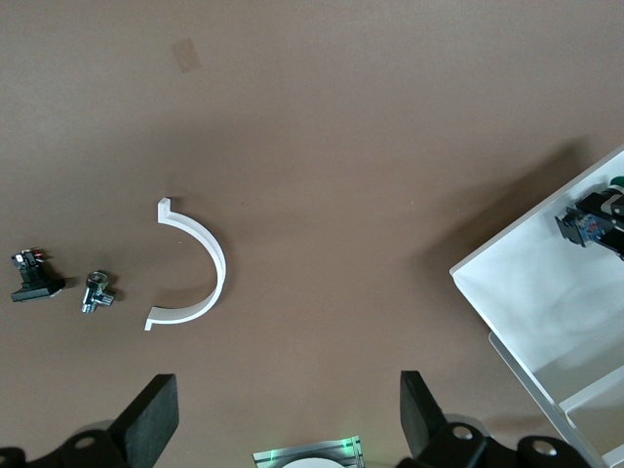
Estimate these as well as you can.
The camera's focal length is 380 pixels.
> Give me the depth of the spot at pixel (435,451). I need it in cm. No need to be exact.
approximately 10 cm
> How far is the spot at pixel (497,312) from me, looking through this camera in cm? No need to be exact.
approximately 53 cm
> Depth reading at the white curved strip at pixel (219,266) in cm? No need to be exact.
approximately 49 cm
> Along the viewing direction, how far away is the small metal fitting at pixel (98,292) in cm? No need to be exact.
approximately 50 cm
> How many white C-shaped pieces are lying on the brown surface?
There is one white C-shaped piece.
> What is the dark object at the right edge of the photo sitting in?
A white open container
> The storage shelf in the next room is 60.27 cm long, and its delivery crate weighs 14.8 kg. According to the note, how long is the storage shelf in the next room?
60.27 cm
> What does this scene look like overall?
A plain brownish surface is seen from above, with a white curved piece and a couple of small parts lying toward the left. A white open container holding a dark object is at the right edge. Dark gripper parts reach in from the bottom.
